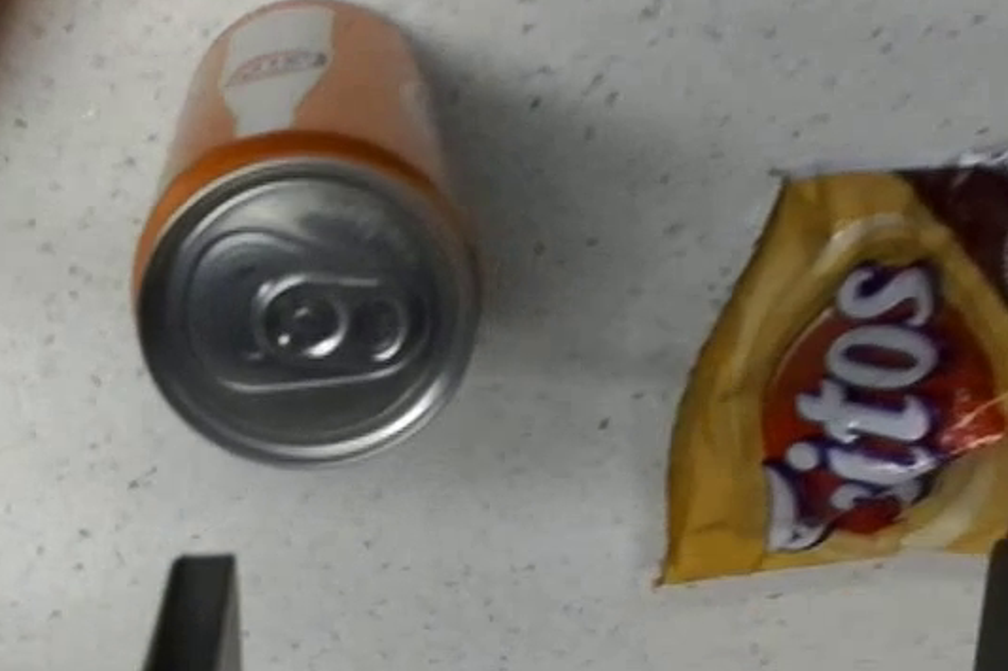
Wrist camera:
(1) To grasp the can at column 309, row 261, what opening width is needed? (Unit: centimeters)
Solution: 4.8 centimeters.
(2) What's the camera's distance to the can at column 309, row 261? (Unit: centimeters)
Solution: 19.8 centimeters.
